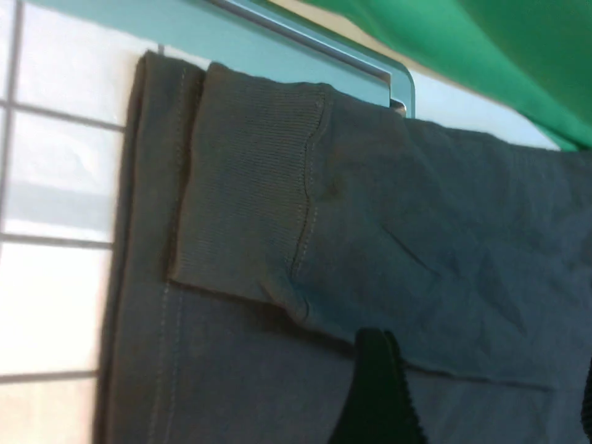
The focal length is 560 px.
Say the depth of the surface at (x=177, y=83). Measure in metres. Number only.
0.188
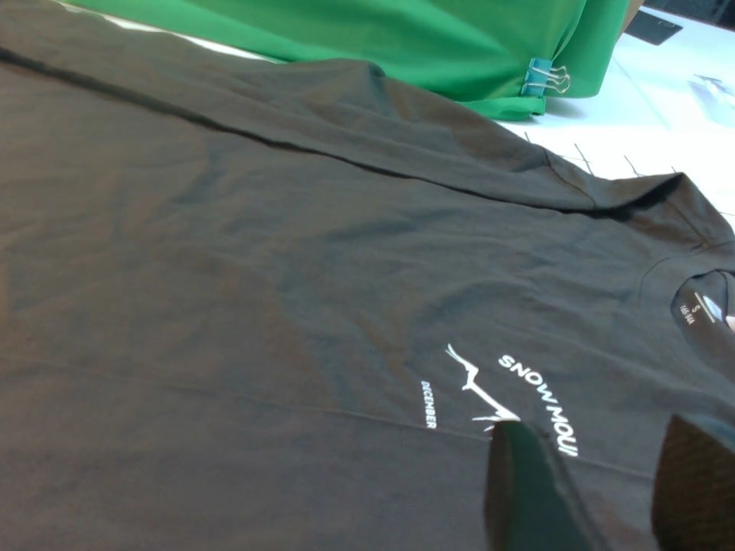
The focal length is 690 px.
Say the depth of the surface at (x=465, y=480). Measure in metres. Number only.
0.289
